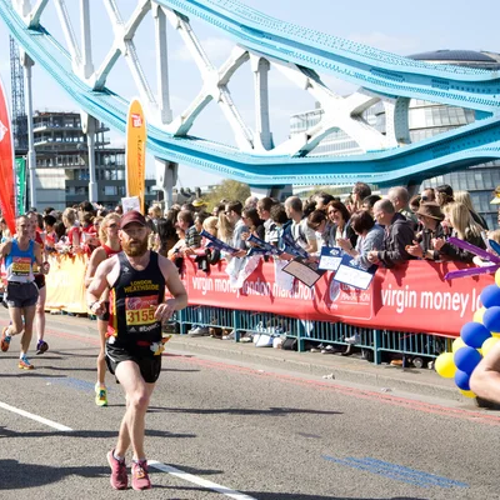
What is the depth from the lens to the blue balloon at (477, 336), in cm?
870.3
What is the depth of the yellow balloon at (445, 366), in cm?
991.4
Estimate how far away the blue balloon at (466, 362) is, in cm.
889.1
